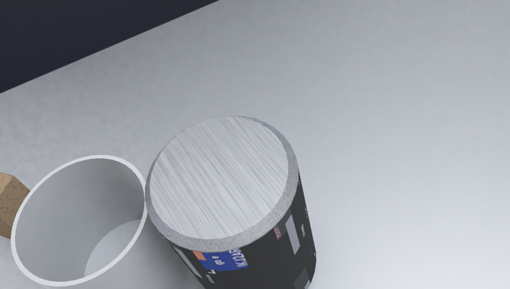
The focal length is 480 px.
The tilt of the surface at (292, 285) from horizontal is 90°.
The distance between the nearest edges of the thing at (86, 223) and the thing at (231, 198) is 0.9 centimetres.
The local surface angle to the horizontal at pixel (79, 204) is 88°.
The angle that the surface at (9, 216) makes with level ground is 90°.
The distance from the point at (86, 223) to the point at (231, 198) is 15.0 centimetres.
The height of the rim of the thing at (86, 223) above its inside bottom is 7.6 centimetres.
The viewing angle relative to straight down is 37°.
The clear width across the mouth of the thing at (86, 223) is 7.4 centimetres.
